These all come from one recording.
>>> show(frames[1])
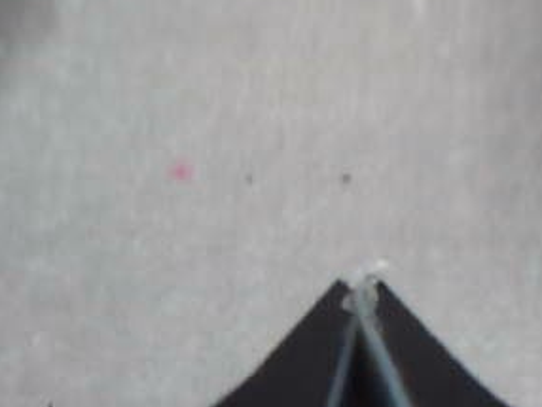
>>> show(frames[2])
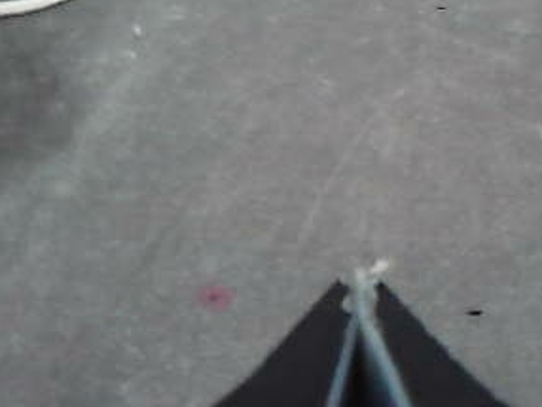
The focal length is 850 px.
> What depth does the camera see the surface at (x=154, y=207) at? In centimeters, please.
33 centimetres
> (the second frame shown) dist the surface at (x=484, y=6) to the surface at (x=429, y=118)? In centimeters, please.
13 centimetres
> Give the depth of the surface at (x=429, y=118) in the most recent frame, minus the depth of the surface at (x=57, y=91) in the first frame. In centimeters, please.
-9 centimetres
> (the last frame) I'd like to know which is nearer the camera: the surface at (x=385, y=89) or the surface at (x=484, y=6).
The surface at (x=385, y=89)
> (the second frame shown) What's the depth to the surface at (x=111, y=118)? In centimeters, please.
38 centimetres
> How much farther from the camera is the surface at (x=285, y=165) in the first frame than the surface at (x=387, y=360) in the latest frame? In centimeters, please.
37 centimetres
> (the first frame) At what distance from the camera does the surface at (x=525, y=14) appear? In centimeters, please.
50 centimetres
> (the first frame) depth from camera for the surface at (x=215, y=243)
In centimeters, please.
46 centimetres
